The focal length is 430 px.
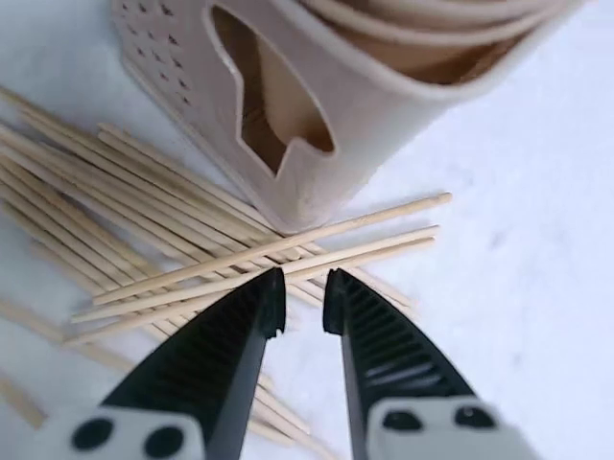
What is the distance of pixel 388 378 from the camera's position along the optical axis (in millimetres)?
90

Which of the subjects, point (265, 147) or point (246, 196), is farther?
point (246, 196)

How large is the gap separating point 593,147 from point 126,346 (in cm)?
28.6

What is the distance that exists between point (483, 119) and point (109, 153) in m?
0.209

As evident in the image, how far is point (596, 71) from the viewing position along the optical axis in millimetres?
269

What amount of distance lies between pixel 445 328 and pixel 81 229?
7.74 inches

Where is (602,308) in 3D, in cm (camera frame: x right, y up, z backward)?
(17.2, -4.8, -24.9)

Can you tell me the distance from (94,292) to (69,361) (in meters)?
0.035

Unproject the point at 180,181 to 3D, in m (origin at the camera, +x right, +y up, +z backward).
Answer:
(-0.063, 0.022, -0.226)

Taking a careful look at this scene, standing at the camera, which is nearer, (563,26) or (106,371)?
(106,371)

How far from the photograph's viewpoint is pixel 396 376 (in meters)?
0.090

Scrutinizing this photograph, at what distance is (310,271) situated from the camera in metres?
0.230

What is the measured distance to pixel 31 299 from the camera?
215 millimetres

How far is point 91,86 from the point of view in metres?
0.233

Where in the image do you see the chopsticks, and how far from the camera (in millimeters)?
(193, 249), 223 millimeters

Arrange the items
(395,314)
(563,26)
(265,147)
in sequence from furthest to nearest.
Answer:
(563,26), (265,147), (395,314)

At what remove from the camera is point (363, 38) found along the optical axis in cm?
7.7

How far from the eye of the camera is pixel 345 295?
12.4 centimetres
